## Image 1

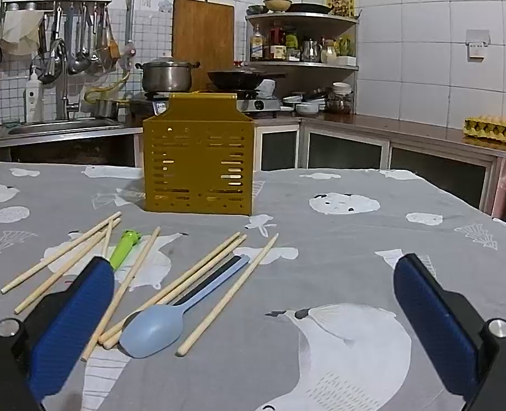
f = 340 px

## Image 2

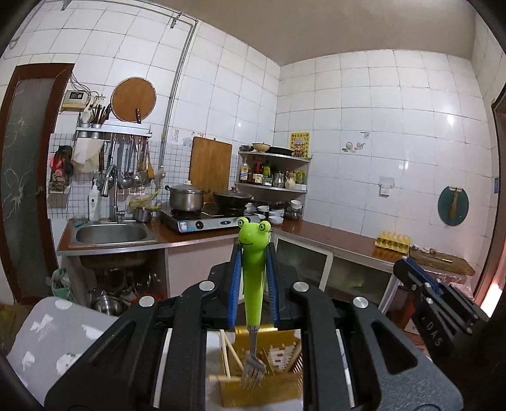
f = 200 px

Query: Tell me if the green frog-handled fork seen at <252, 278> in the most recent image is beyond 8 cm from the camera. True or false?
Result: true
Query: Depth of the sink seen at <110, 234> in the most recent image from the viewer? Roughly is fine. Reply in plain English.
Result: The depth of the sink seen at <110, 234> in the most recent image is 90 cm.
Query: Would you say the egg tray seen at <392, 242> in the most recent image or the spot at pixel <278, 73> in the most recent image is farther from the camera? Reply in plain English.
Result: Between the egg tray seen at <392, 242> in the most recent image and the spot at pixel <278, 73> in the most recent image, the one lying at greater depth is the spot at pixel <278, 73> in the most recent image.
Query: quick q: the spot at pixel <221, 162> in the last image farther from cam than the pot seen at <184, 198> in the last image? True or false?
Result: true
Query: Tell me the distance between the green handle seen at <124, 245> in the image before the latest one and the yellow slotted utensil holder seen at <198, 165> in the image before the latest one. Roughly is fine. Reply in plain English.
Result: The actual distance between the green handle seen at <124, 245> in the image before the latest one and the yellow slotted utensil holder seen at <198, 165> in the image before the latest one is close to 16 cm.
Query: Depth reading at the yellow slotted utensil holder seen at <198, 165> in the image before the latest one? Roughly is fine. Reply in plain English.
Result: The camera is separated from the yellow slotted utensil holder seen at <198, 165> in the image before the latest one by 45 cm.
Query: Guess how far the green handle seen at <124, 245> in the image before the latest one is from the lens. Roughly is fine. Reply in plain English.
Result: From the lens, the green handle seen at <124, 245> in the image before the latest one is about 36 cm away.
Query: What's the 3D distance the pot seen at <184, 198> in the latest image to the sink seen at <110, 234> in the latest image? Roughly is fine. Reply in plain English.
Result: The real-world distance between the pot seen at <184, 198> in the latest image and the sink seen at <110, 234> in the latest image is approximately 54 cm.
